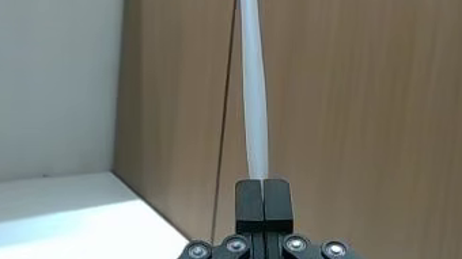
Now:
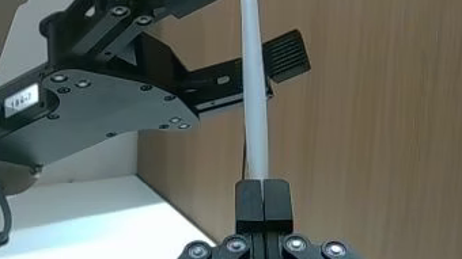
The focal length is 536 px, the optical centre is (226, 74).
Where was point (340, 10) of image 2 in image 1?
[317, 16]
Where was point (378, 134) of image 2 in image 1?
[350, 137]
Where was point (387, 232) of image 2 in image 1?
[356, 231]
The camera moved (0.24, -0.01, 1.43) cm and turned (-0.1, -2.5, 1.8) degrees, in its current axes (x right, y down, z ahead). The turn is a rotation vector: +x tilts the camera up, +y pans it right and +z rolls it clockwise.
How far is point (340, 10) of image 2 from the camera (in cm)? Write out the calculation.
In image 1: (317, 16)
Lens distortion: small
Corrected for the turn = (317, 16) rotated by (0.1, 2.5, -1.8) degrees = (339, 11)
Shift in x = 339 - 340 = -1 px, too small to triangulate
Depth by eye ≈ 52.2 cm
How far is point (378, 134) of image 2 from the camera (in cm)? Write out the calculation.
In image 1: (350, 137)
Lens distortion: small
Corrected for the turn = (350, 137) rotated by (0.1, 2.5, -1.8) degrees = (377, 132)
Shift in y = 132 - 134 = -2 px, too small to triangulate
Depth by eye ≈ 48.2 cm
